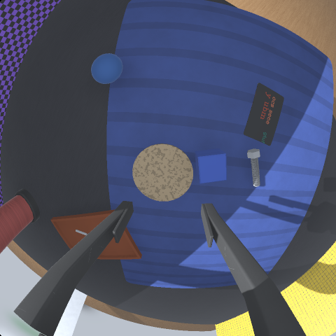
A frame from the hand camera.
Query: Distance of the ball seen at (106, 68) relative to the tray seen at (87, 226)? No need to be exact.
Result: 11 inches.
Query: Distance of the card seen at (264, 115) relative to the spot at pixel (170, 80)? No need to be exact.
Result: 6 inches.
Query: Distance of the coaster seen at (162, 172) relative to the cube seen at (211, 165)? No need to be exact.
Result: 3 inches.
Query: Distance of the bolt seen at (255, 166) relative to the spot at pixel (250, 108)? No need to be exact.
Result: 3 inches.
Query: Distance of the spot at pixel (218, 329) relative to the spot at pixel (175, 218)? No need to be exact.
Result: 36 inches.
